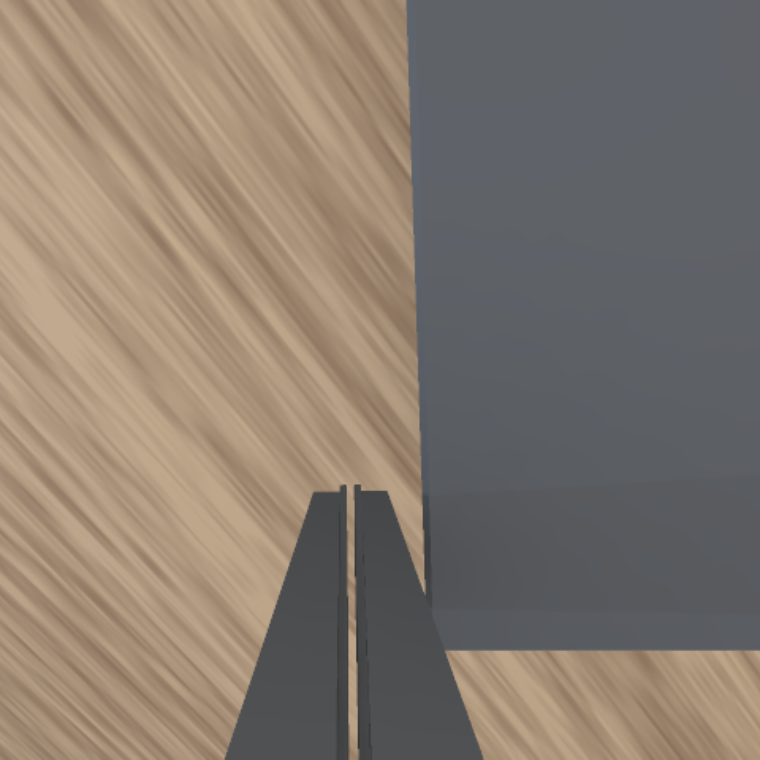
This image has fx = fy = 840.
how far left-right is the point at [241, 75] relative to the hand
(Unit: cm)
left by 1.5 cm

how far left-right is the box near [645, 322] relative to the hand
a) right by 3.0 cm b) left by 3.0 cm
a)

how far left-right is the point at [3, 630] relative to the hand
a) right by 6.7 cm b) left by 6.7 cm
b)

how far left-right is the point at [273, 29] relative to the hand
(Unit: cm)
left by 1.0 cm

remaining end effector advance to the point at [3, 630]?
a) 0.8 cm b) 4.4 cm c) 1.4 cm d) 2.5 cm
b)

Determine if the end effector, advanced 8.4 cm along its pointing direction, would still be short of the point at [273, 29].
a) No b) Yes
a)

